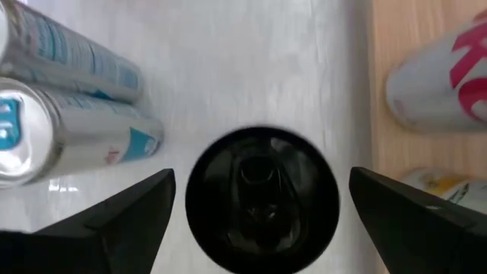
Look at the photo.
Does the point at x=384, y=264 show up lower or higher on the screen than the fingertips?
Lower.
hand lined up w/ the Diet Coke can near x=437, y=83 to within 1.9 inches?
No.
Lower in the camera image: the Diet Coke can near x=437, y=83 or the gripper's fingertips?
The gripper's fingertips.
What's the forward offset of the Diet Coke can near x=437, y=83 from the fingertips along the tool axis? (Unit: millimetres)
39 millimetres.
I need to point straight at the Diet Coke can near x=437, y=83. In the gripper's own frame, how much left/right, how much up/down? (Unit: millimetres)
96 millimetres to the right, 36 millimetres up.
